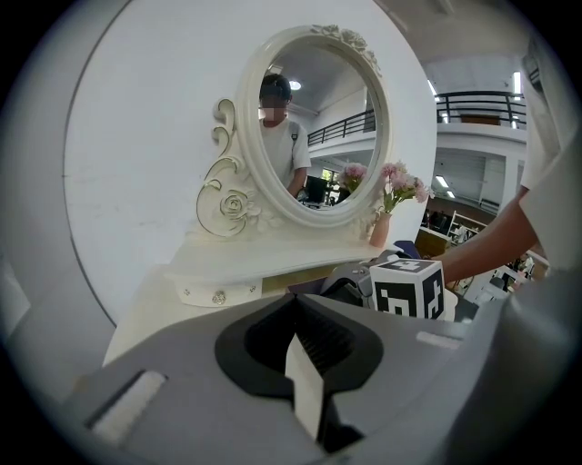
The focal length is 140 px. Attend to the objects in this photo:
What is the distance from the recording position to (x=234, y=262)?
0.252 metres

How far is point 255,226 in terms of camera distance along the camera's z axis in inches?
13.20

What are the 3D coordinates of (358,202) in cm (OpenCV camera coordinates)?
(22.0, -9.0, 43.4)

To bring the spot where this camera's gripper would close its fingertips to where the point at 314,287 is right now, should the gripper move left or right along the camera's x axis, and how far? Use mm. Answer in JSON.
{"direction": "right", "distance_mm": 38}

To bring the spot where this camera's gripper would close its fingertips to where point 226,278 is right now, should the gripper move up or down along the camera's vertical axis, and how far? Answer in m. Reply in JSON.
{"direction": "down", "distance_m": 0.029}

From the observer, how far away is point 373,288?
0.140 metres

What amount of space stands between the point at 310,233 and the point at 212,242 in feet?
0.882

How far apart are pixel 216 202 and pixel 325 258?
0.285 m

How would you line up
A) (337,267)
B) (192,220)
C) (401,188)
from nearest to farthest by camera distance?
(337,267), (192,220), (401,188)

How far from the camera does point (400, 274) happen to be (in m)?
0.110

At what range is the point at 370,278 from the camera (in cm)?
15.4

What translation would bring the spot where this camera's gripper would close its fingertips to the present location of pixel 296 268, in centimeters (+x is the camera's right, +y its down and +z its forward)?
(-0.3, 2.8, 17.1)

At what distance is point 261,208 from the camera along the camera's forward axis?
1.073 feet

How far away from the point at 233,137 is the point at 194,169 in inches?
4.29

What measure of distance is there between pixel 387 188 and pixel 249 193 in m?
0.447

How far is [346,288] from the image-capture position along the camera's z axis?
229 millimetres

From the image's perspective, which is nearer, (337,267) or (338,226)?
(337,267)

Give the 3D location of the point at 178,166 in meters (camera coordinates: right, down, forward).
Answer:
(-0.251, -0.138, 0.233)

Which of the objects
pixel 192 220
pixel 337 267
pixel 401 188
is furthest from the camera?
pixel 401 188

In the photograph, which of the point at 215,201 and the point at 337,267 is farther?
the point at 215,201

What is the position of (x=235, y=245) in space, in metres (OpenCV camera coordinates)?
(-0.139, 0.039, 0.316)

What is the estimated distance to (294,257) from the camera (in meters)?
0.317

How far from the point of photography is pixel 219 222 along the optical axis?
0.292 metres

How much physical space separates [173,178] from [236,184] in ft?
0.488

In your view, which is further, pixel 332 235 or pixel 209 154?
pixel 332 235

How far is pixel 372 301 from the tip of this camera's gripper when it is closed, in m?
0.119
